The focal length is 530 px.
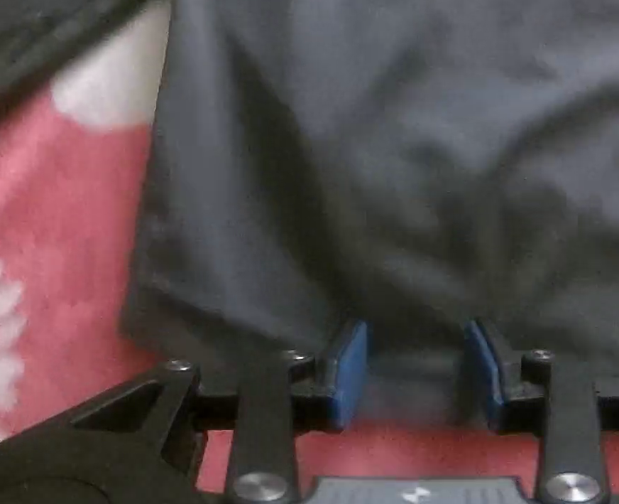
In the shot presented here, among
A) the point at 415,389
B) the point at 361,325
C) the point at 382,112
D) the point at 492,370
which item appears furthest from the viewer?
the point at 382,112

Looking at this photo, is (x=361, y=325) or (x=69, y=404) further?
(x=69, y=404)

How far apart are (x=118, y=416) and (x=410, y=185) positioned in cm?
11.5

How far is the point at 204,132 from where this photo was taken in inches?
7.04

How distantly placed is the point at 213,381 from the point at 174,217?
0.287 feet

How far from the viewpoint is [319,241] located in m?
0.17

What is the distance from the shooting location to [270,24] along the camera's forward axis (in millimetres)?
190

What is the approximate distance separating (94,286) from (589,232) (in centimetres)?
16.9

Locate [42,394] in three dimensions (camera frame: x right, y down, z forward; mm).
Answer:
(-97, 51, 168)

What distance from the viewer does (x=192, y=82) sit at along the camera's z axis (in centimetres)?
18.3

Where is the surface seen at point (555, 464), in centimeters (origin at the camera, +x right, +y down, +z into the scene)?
(3.1, 2.9, 6.1)

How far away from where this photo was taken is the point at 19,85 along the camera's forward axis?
0.20 meters

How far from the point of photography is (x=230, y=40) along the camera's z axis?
0.19 m

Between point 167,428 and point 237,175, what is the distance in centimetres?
11.5

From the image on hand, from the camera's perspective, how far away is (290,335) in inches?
6.24

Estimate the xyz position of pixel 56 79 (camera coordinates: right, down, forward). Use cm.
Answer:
(-11.6, -7.2, 20.9)

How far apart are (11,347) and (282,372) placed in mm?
136

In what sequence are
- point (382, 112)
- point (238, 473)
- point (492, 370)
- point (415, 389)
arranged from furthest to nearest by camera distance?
1. point (382, 112)
2. point (415, 389)
3. point (492, 370)
4. point (238, 473)

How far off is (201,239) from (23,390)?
8.9 cm

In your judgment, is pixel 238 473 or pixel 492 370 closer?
pixel 238 473

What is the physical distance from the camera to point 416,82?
17.8 centimetres

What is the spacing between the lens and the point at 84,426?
7.6cm

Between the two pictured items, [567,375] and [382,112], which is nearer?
[567,375]
